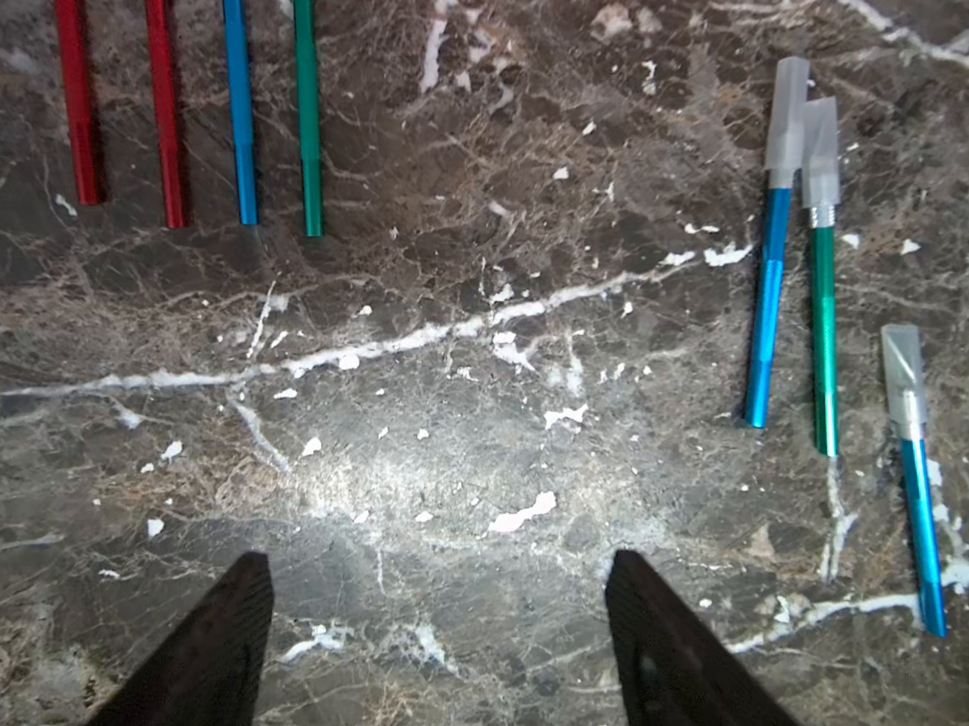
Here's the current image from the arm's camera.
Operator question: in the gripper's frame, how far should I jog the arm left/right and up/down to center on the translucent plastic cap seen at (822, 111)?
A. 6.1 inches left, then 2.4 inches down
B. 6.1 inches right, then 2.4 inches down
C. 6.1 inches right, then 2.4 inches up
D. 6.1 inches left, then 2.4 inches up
C.
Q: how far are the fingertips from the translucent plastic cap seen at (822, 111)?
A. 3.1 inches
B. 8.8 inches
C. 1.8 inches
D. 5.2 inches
B.
